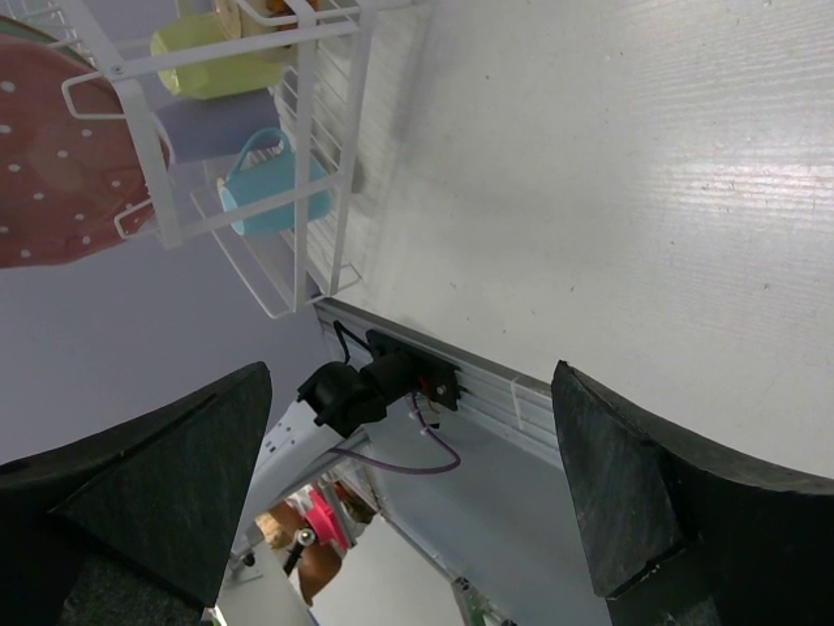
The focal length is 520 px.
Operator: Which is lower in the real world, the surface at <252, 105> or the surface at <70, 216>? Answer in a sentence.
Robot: Of the surface at <252, 105> and the surface at <70, 216>, the surface at <252, 105> is lower.
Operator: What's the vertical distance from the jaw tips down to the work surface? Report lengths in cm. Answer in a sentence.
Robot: The tool tip's height over the work surface is 23.9 centimetres.
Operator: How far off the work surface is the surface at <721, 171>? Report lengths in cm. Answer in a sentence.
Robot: The surface at <721, 171> is 0.0 centimetres above the work surface.
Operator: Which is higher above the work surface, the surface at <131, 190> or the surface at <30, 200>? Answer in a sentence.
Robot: Of the surface at <131, 190> and the surface at <30, 200>, the surface at <30, 200> is higher.
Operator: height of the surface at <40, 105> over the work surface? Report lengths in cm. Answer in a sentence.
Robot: Relative to the work surface, the height of the surface at <40, 105> is 27.8 centimetres.
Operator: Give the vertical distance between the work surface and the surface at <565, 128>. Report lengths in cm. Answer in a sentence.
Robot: Relative to the work surface, the height of the surface at <565, 128> is 0.0 centimetres.
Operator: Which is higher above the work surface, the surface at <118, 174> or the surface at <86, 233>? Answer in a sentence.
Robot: Of the surface at <118, 174> and the surface at <86, 233>, the surface at <86, 233> is higher.
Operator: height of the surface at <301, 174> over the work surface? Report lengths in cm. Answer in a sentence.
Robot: Measured up from the work surface, the surface at <301, 174> is at 10.7 centimetres.
